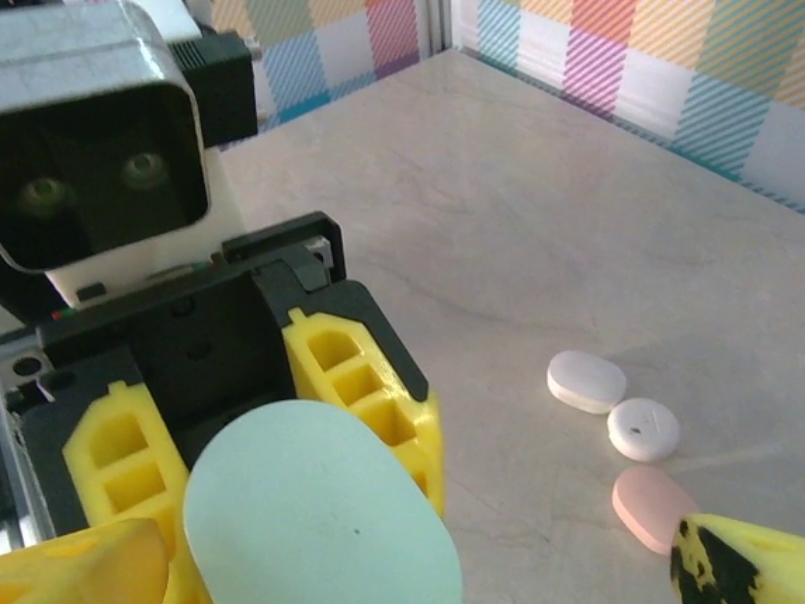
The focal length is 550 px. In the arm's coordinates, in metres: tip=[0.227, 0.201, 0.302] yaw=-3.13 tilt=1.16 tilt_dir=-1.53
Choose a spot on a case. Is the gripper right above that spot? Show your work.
Case: pixel (323, 555)
Where the gripper would land: (418, 555)
Offset right in the picture ≈ -0.016 m
Offset up in the picture ≈ -0.001 m
Picture right, in the arm's axes = (cos(yaw), sin(yaw)) = (cos(-3.13), sin(-3.13)) = (-1.000, -0.012)
Picture up, in the arm's axes = (-sin(yaw), cos(yaw)) = (0.012, -1.000)
Move = offset right × picture right + offset up × picture up = -0.016 × (-1.000, -0.012) + (-0.001) × (0.012, -1.000) = (0.016, 0.001) m
New position = tip + move = (0.227, 0.201) + (0.016, 0.001) = (0.243, 0.202) m
Distance to move = √(0.016² + 0.001²) = 0.016 m
Lined up (within 0.02 m)? 0.016 < 0.02, so yes
